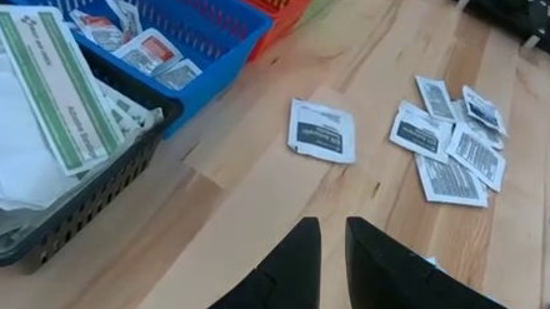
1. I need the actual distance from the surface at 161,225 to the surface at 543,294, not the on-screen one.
As the crow flies, the surface at 161,225 to the surface at 543,294 is 263 millimetres.
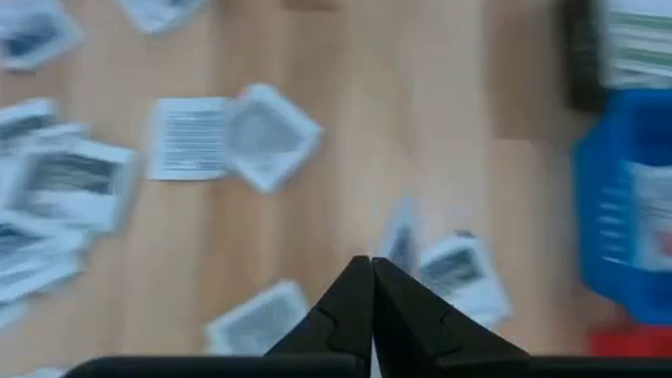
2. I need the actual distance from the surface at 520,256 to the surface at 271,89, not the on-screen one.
As the crow flies, the surface at 520,256 to the surface at 271,89 is 183 millimetres.
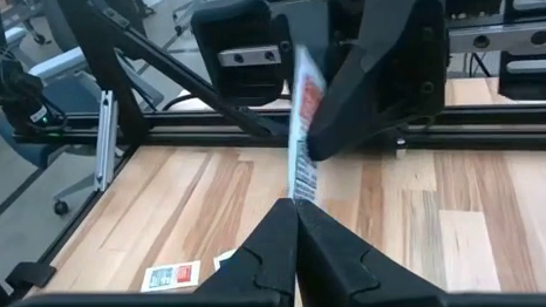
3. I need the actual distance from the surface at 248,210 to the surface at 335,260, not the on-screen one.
As the crow flies, the surface at 248,210 to the surface at 335,260 is 411 millimetres.
